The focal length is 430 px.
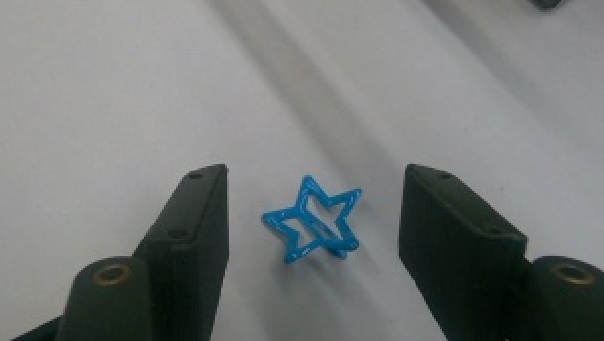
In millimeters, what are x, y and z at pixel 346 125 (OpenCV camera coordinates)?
(15, -15, 148)

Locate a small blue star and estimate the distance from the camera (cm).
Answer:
(312, 221), 13.4 cm

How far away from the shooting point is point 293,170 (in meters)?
0.140

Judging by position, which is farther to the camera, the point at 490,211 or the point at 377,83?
the point at 377,83

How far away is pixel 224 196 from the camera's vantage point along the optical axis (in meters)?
0.097

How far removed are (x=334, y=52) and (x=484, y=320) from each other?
0.358ft

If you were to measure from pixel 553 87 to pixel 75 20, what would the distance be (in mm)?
177

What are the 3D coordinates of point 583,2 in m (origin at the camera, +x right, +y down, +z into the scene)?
(0.113, -0.068, 0.180)

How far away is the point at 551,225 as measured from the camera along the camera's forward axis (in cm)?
14.3

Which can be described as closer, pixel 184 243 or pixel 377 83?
pixel 184 243

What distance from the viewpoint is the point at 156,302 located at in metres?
0.066

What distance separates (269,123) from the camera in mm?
145

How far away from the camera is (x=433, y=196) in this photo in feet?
0.286

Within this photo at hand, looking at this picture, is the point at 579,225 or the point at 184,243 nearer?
the point at 184,243

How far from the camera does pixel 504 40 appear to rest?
16.9 cm

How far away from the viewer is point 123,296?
0.058 meters

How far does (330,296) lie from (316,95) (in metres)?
0.068

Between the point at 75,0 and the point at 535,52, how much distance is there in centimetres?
17.4
